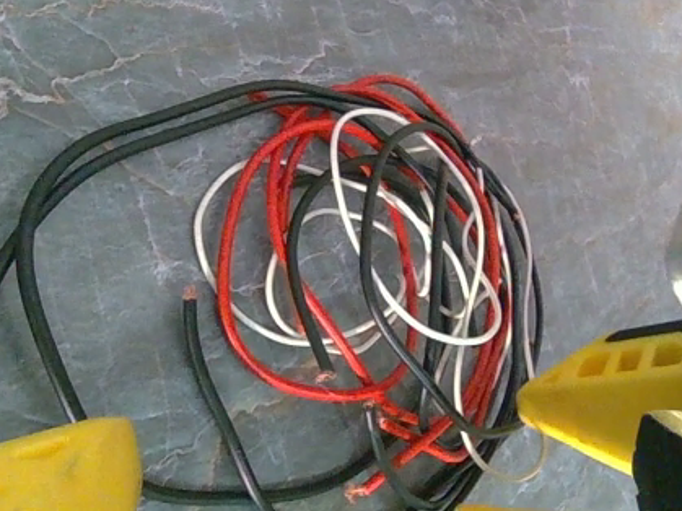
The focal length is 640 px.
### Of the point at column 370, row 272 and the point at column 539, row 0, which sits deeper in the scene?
the point at column 539, row 0

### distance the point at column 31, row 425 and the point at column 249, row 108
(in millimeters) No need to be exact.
97 mm

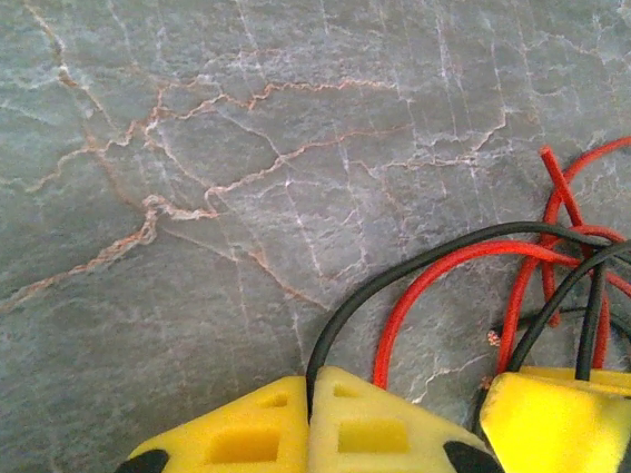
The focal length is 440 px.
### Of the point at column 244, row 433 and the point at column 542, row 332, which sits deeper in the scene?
the point at column 542, row 332

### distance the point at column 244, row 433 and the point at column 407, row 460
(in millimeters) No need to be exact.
27 mm

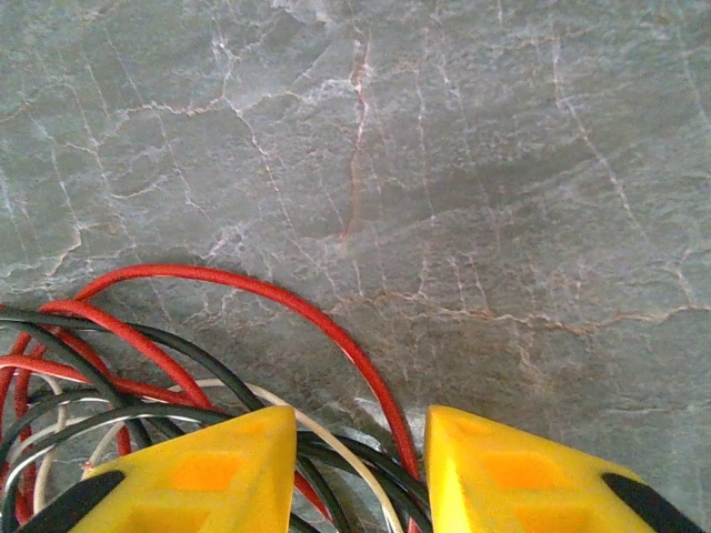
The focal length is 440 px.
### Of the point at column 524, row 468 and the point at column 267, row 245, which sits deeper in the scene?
the point at column 267, row 245

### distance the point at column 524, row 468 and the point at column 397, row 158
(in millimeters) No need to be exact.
63 mm

